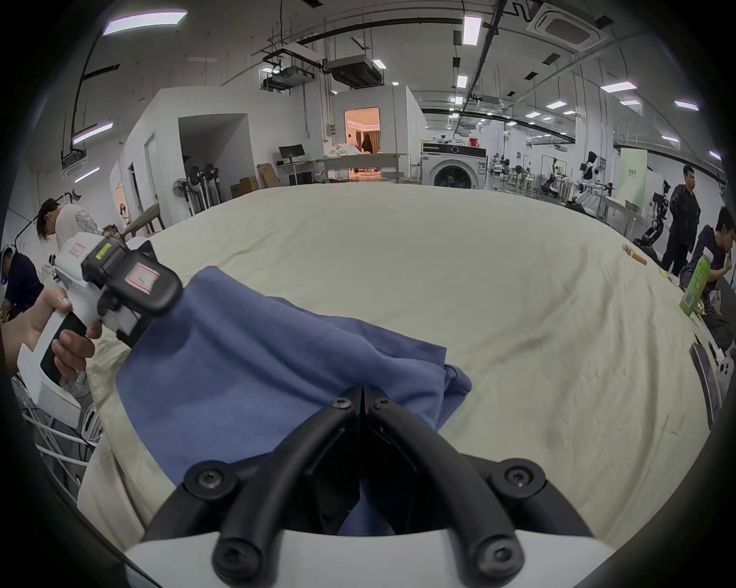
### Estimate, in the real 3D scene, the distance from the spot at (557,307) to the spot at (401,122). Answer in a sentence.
The spot at (557,307) and the spot at (401,122) sit about 7.123 m from each other.

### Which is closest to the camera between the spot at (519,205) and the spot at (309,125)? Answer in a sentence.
Of the spot at (519,205) and the spot at (309,125), nearest the camera position is the spot at (519,205).

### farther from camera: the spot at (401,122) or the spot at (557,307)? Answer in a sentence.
As for the spot at (401,122) and the spot at (557,307), the farther away is the spot at (401,122).

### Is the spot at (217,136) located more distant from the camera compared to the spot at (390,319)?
Yes

